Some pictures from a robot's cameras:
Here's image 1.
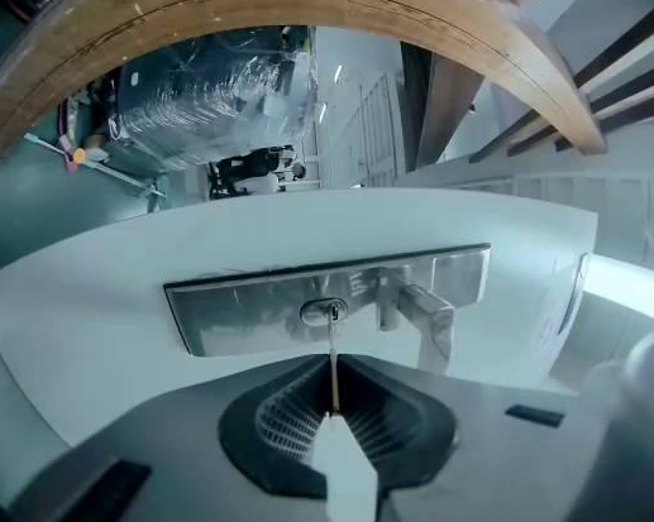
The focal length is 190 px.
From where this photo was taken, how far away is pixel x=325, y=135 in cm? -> 443.4 cm
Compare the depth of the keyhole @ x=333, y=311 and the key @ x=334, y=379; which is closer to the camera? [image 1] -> The key
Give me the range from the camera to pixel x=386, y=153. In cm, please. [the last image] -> 251.8 cm
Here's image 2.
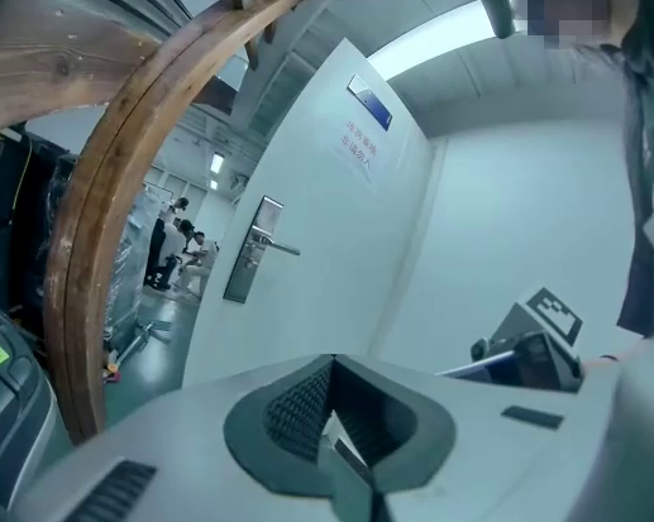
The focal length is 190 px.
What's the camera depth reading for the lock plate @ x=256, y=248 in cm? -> 56.4 cm
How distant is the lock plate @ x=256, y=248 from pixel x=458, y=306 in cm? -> 91.0 cm
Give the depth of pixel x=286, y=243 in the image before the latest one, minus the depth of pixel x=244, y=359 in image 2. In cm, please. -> -45.9 cm
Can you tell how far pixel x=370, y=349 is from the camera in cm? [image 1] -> 19.2 cm
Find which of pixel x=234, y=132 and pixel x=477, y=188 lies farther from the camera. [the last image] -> Pixel x=234, y=132
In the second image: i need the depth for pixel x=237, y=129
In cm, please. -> 220.1 cm
